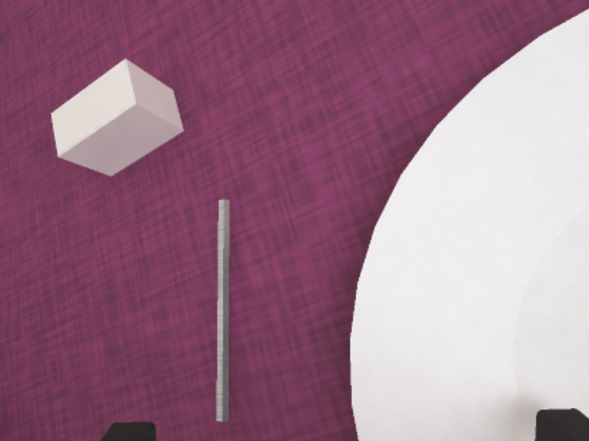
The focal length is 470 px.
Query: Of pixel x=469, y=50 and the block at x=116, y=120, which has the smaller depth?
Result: pixel x=469, y=50
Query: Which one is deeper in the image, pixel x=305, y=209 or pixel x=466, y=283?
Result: pixel x=305, y=209
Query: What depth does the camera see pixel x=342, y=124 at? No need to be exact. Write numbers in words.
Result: seven inches
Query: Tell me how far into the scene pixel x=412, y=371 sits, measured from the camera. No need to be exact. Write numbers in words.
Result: five inches
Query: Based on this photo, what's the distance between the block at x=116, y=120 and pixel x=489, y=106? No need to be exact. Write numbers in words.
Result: five inches
